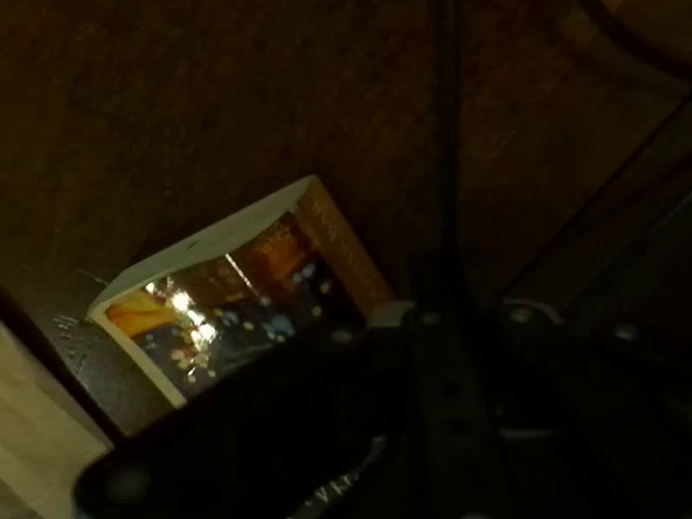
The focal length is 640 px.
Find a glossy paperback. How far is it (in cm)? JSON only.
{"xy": [243, 298], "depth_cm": 23.5}
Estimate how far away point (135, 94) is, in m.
0.25
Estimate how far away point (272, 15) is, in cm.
22.4
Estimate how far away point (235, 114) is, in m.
0.24
